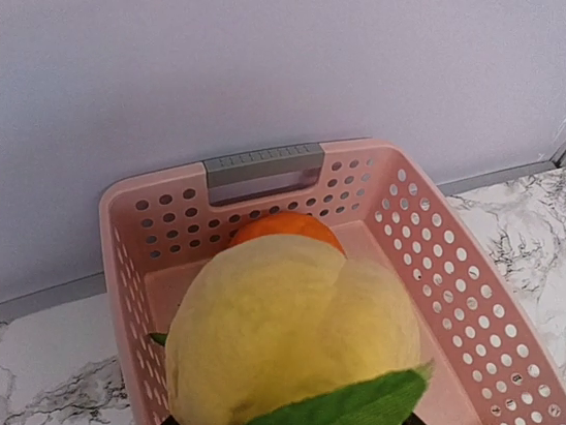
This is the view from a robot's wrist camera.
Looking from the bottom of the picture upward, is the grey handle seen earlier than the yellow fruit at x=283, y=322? no
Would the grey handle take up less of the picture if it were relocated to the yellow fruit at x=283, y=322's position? no
